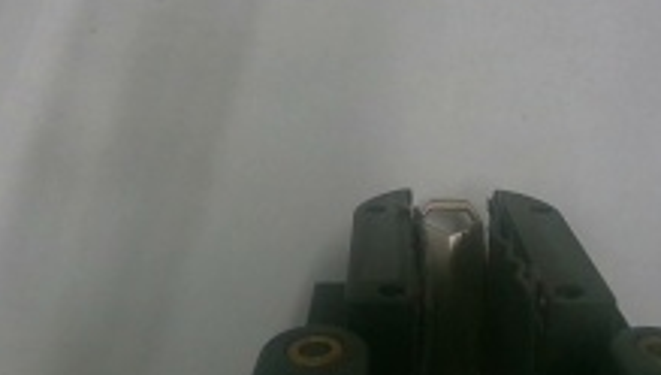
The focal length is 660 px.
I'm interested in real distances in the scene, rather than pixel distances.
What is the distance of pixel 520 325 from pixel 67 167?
8.7cm

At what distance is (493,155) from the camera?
0.12 metres

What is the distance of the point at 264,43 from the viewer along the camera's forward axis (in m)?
0.13

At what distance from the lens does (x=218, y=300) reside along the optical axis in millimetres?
114

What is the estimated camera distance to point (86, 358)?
114 millimetres

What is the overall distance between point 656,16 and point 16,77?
121 mm

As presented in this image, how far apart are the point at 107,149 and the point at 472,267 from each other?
0.233 feet

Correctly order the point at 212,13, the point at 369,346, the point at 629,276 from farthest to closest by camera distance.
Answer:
the point at 212,13, the point at 629,276, the point at 369,346

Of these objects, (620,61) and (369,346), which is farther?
(620,61)

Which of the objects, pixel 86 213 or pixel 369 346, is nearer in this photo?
pixel 369 346

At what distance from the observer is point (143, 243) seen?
118 mm

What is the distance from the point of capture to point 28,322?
4.59 inches

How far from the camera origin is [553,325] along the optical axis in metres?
0.07

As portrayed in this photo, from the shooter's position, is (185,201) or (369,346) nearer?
(369,346)

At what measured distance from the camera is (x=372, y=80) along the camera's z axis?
123mm

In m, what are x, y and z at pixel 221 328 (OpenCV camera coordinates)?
(-0.018, 0.024, 0.113)

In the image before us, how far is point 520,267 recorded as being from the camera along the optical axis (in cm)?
8.0

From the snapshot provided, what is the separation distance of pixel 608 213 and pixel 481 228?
0.107ft

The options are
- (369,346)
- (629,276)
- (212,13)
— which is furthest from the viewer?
(212,13)

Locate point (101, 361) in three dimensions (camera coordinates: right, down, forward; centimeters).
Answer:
(-3.9, 3.0, 11.3)

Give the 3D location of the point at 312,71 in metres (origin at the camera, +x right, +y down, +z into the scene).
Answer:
(-0.003, -0.021, 0.124)

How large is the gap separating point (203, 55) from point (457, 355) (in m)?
0.07

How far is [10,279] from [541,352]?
0.09m
